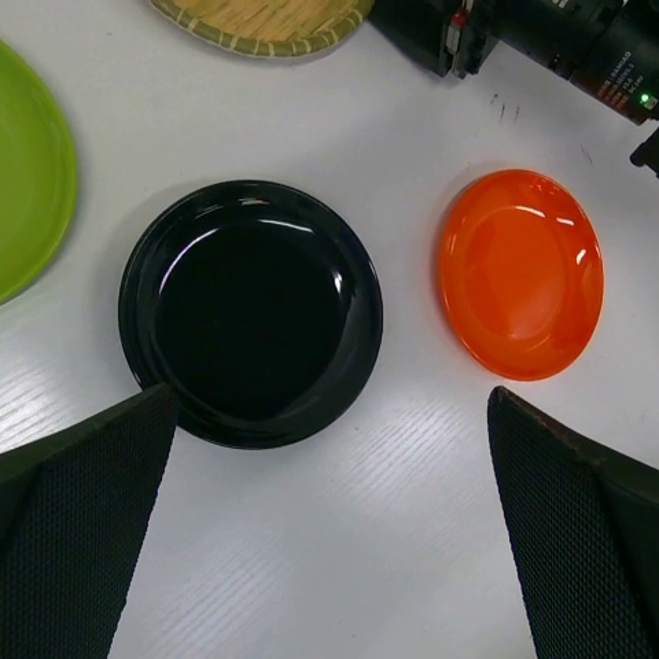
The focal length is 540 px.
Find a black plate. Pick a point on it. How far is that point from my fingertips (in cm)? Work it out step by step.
Where the fingertips would meet: at (328, 394), depth ≈ 14.9 cm
Black plate: at (250, 308), depth ≈ 30.8 cm
Forward = object depth - fingertip depth = 30.8 - 14.9 = 15.9 cm
Right of the fingertips ≈ -5.1 cm
Down from the fingertips ≈ -3.2 cm
Total distance = √(forward² + right² + down²) = √(15.9² + (-5.1)² + (-3.2)²) = 17.0 cm
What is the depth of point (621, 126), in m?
0.452
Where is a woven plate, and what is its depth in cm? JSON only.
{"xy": [257, 28], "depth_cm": 30.6}
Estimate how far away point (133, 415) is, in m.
0.119
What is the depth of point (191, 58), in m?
0.305
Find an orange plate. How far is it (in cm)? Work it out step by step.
Pixel: (519, 250)
Edge pixels: (521, 170), (521, 379)
Size in the image = 379 - 170 = 209 px
Real size ≈ 14.9 cm
Distance = focal length × real size / size in the image = 540 × 14.9 / 209 = 38.5 cm
